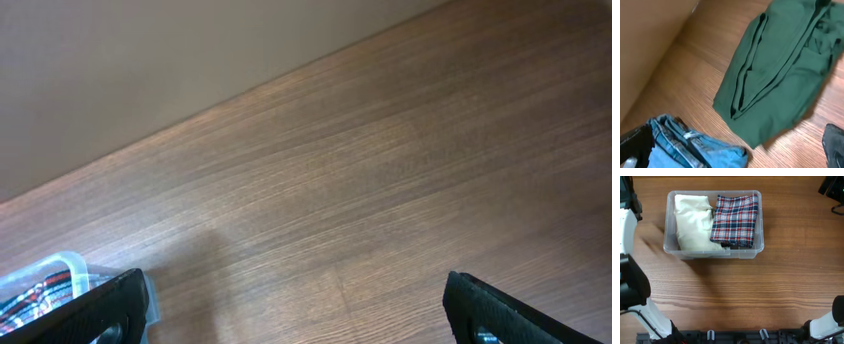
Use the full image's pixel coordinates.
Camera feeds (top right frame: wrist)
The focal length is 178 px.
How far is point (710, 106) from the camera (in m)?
0.315
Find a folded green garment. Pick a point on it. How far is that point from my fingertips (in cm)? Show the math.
Where the fingertips would meet: pixel (737, 133), depth ≈ 9.5 cm
Folded green garment: pixel (782, 64), depth ≈ 22.7 cm
Forward = object depth − fingertip depth = 22.7 − 9.5 = 13.2 cm
Right of the fingertips ≈ 5.7 cm
Down from the fingertips ≈ -4.1 cm
Distance = √(forward² + right² + down²) = √(13.2² + 5.7² + (-4.1)²) = 15.0 cm
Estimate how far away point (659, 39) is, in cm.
38.3
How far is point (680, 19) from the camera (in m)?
0.400
